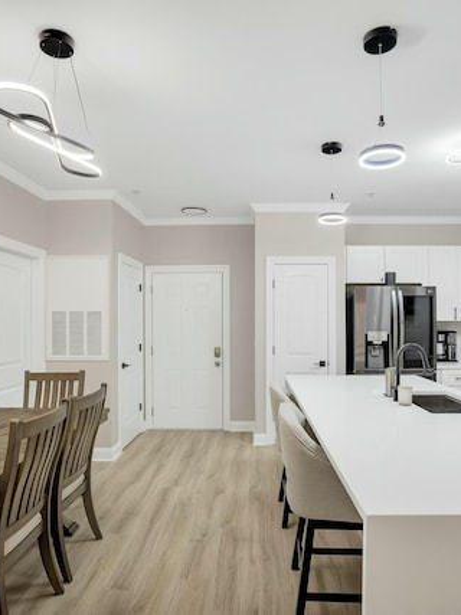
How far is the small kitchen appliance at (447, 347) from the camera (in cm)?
509.8
